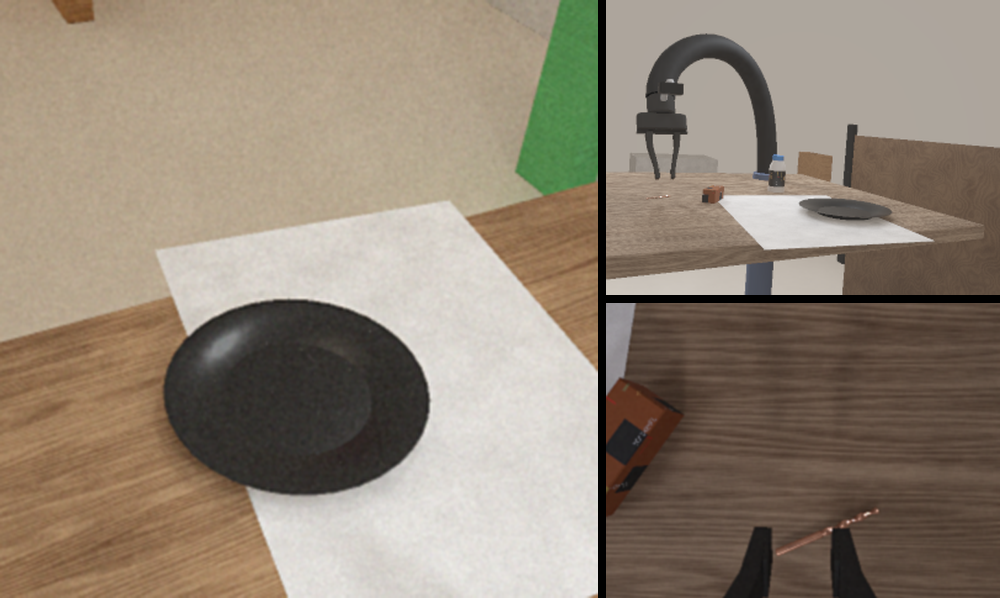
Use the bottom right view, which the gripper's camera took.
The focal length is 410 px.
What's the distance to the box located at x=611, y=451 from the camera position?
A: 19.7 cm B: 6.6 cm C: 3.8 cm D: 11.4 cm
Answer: A
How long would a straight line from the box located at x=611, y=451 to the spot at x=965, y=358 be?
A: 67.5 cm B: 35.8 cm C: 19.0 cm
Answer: C
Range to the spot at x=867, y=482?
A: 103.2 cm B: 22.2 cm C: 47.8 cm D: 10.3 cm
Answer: B
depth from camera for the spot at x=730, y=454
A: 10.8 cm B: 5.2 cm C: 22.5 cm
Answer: C
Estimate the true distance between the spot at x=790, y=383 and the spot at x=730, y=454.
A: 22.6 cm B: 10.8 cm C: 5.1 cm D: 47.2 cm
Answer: C
